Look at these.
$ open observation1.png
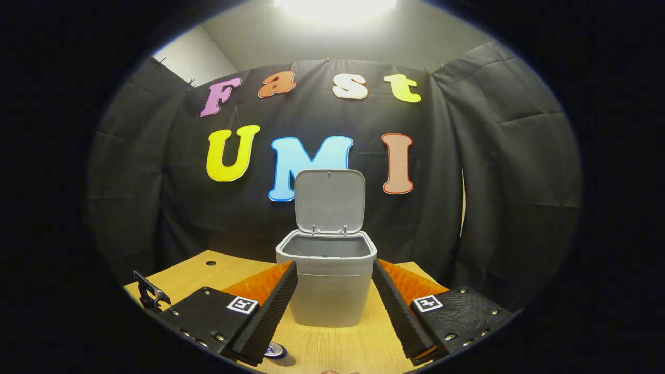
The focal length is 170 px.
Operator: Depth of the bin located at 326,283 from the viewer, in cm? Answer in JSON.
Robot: {"result_cm": 26.6}
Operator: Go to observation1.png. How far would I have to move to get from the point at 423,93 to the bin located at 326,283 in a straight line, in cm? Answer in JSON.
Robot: {"result_cm": 104.1}
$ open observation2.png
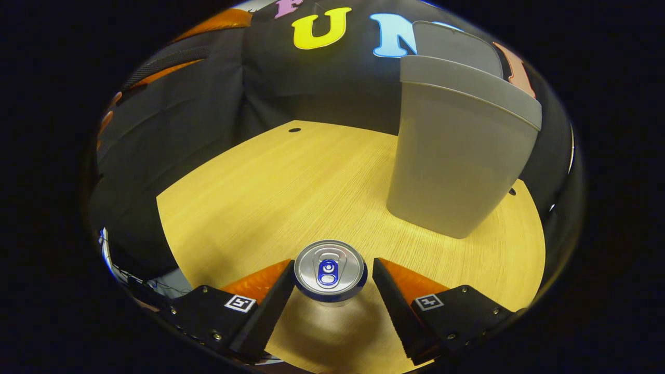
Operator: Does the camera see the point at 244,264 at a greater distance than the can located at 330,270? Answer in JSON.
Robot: {"result": true}
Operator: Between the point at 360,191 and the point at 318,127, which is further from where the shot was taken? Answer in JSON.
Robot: {"result": "point at 318,127"}
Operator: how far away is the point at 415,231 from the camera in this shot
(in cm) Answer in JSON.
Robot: {"result_cm": 24.7}
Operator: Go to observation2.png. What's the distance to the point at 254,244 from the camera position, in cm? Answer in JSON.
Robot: {"result_cm": 23.4}
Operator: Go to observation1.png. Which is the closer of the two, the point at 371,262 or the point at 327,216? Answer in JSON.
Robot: {"result": "point at 371,262"}
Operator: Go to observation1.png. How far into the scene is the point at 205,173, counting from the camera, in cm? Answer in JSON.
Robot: {"result_cm": 64.0}
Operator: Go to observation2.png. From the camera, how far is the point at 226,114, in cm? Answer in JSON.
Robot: {"result_cm": 64.4}
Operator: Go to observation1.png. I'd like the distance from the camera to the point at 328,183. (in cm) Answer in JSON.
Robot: {"result_cm": 42.9}
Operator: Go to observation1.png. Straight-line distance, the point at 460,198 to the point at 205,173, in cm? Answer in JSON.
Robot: {"result_cm": 125.0}
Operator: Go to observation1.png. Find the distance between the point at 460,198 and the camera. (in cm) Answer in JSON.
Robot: {"result_cm": 61.9}
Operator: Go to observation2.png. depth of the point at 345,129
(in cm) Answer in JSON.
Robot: {"result_cm": 61.4}
